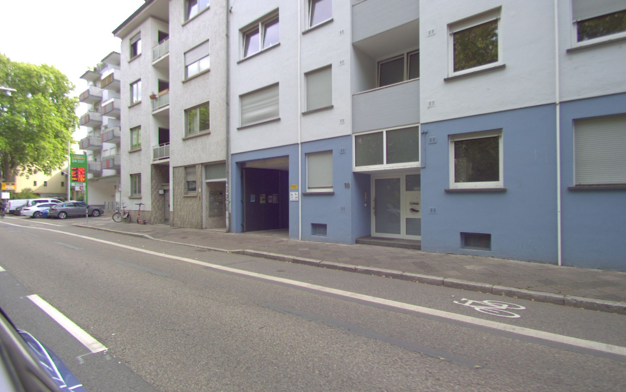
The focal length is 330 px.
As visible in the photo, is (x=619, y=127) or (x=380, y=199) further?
(x=380, y=199)

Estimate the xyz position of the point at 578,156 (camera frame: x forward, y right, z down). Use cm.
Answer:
(682, 545, -78)

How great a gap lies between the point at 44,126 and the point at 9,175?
1419cm

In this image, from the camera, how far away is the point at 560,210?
6899mm

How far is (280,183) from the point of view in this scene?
15917 mm

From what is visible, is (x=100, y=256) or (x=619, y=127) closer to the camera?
(x=619, y=127)

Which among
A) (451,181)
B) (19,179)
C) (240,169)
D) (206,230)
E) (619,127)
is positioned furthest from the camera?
(19,179)

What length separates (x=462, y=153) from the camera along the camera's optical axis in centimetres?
890

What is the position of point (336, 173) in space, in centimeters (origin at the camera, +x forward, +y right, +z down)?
(1062, 75, -69)

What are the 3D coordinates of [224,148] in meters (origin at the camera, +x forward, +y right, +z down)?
(14.54, -3.90, -2.07)

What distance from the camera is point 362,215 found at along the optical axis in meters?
10.7

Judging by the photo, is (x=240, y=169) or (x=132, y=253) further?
(x=240, y=169)

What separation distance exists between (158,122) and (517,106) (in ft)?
60.9

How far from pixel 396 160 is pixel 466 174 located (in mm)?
1878

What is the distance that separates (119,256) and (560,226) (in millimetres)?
11183

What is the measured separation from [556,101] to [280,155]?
27.2 ft

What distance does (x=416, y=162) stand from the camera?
8.96 meters

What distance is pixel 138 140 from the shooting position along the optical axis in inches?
814

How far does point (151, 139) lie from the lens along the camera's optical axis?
63.3 feet

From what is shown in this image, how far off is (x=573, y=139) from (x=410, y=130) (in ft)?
11.8

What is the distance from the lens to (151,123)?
19.3 metres

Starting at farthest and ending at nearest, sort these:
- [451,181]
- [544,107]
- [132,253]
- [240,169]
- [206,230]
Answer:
1. [206,230]
2. [240,169]
3. [132,253]
4. [451,181]
5. [544,107]

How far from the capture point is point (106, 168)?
33953 mm
